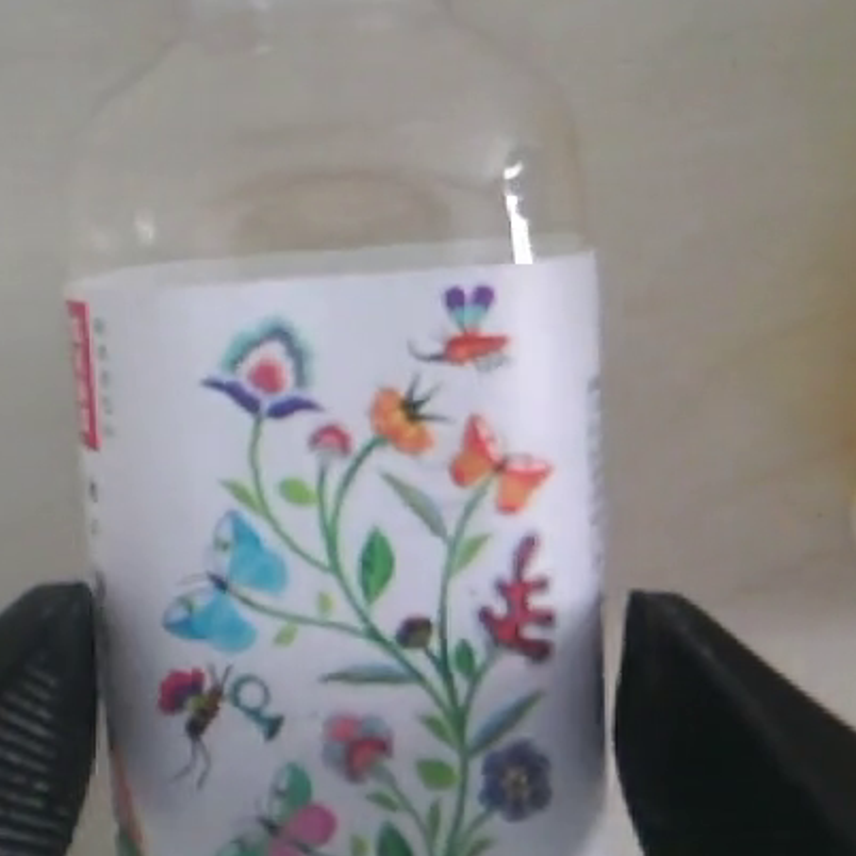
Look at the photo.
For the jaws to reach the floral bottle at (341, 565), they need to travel 0.3 centimetres left, 1.6 centimetres up and 0.5 centimetres back.
